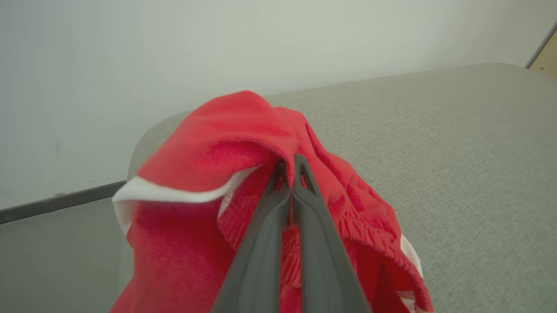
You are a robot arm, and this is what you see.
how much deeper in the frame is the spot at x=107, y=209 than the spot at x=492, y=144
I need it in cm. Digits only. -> 30.8
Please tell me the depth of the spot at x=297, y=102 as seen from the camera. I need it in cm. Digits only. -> 36.5
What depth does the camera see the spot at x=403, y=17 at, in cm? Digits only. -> 59.8
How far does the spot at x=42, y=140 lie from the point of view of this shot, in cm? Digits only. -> 47.0
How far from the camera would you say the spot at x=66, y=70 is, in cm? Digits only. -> 40.6
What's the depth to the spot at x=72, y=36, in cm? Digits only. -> 37.8
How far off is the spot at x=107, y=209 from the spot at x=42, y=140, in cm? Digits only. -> 23.4
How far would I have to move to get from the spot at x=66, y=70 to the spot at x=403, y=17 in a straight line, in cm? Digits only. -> 79.9
